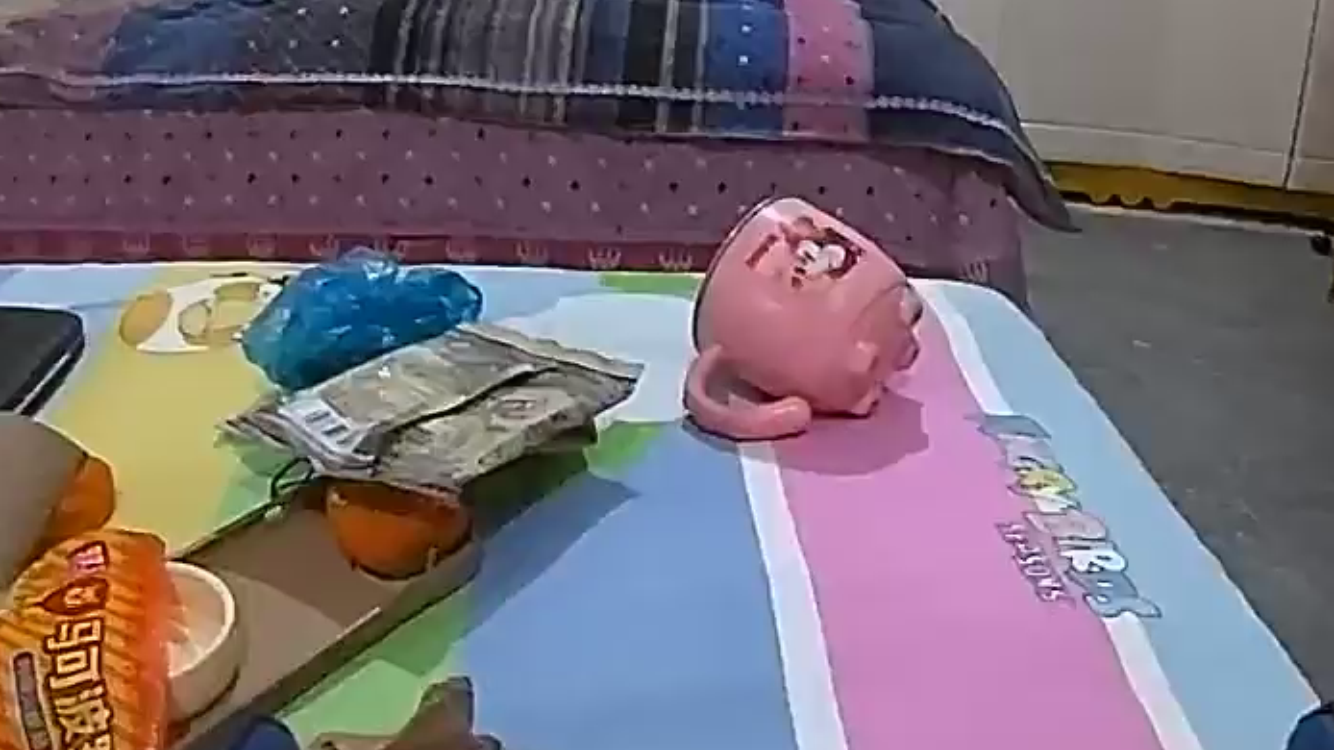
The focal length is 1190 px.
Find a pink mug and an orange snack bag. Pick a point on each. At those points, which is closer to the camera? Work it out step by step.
Pink mug: pixel (808, 322), depth ≈ 45.9 cm
Orange snack bag: pixel (62, 677), depth ≈ 26.1 cm
Compare the depths: 26.1 < 45.9
Closer: orange snack bag
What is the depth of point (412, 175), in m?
1.177
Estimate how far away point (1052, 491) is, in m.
0.441
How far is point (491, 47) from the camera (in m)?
1.171
